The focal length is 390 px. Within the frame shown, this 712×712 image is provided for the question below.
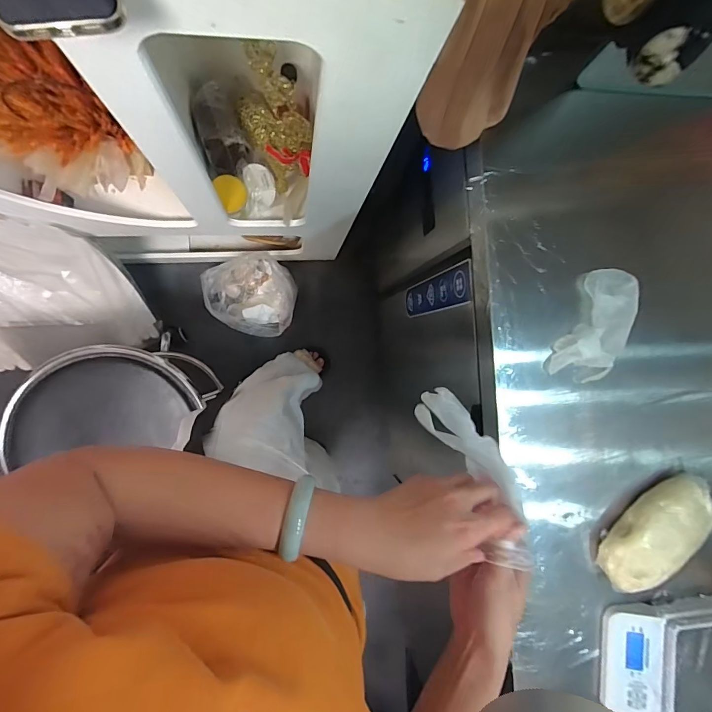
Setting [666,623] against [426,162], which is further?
[426,162]

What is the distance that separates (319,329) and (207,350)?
1.404 feet

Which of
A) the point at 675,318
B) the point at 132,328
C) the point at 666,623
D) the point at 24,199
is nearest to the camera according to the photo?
the point at 666,623

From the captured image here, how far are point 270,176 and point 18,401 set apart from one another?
0.685 metres

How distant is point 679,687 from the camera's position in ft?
1.955

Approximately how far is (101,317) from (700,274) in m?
1.696

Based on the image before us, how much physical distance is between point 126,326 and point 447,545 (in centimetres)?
110.2

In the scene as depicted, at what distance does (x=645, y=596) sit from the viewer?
585mm

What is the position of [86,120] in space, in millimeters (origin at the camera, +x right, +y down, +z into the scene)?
(-446, -390, 651)

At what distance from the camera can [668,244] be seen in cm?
127.1

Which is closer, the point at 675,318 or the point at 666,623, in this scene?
the point at 666,623

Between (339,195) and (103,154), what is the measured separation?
0.423 metres

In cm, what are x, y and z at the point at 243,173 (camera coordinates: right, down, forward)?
(-23.9, -38.8, 83.5)

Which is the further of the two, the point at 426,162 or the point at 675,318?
the point at 675,318

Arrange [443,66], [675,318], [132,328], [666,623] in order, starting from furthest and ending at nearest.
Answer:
[675,318] → [132,328] → [666,623] → [443,66]

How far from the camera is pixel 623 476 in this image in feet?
2.017

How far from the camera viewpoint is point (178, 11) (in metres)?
0.315

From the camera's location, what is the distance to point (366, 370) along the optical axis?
1360 millimetres

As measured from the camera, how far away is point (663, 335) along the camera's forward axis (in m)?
1.325

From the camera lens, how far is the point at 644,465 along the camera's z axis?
0.625 meters

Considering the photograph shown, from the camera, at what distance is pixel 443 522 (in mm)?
295

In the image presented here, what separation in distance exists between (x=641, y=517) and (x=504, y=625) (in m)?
0.405

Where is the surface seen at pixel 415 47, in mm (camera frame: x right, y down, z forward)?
(56, -292, 372)
